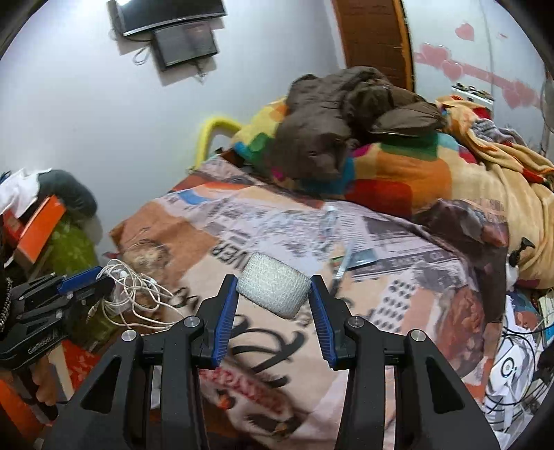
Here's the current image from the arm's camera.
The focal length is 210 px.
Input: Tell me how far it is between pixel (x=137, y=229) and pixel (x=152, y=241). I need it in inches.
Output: Pixel (x=137, y=229) and pixel (x=152, y=241) are 3.2 inches apart.
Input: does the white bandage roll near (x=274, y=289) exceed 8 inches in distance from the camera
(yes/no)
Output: No
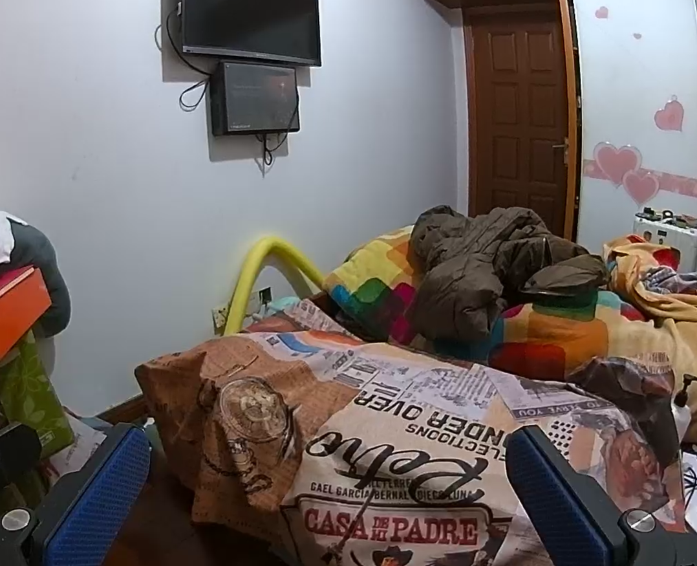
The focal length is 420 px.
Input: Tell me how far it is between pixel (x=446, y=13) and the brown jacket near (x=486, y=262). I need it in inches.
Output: Pixel (x=446, y=13) and the brown jacket near (x=486, y=262) are 110.0 inches apart.
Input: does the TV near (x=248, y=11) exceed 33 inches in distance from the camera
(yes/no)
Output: Yes
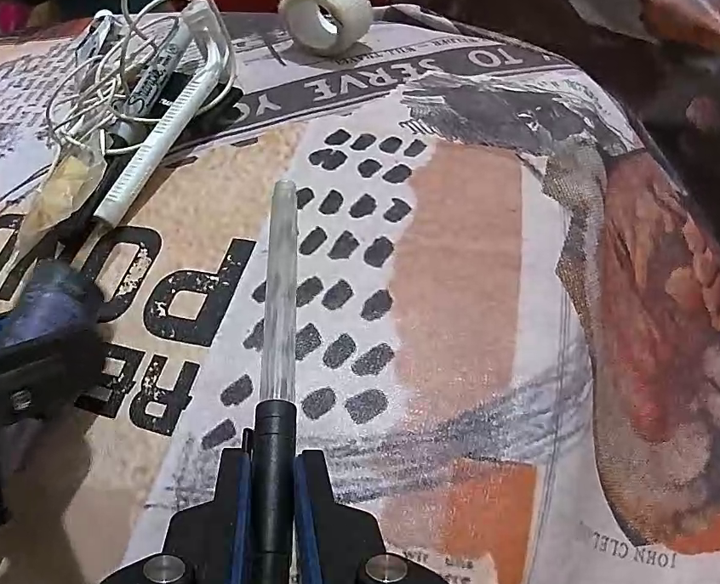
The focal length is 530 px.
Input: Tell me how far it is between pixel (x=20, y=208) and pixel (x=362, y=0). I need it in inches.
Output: Pixel (x=20, y=208) and pixel (x=362, y=0) are 6.9 inches apart.
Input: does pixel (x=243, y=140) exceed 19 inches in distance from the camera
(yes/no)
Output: No
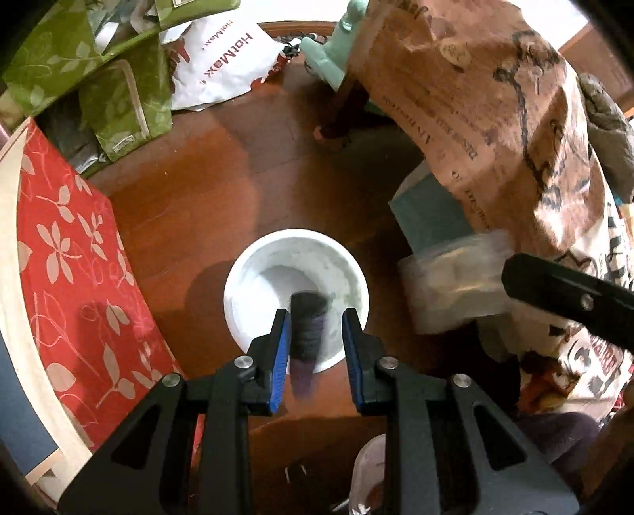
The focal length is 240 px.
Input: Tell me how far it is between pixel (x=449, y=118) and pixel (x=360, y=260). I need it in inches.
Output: Pixel (x=449, y=118) and pixel (x=360, y=260) are 13.8 inches apart.
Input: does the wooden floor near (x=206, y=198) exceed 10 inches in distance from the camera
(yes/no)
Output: Yes
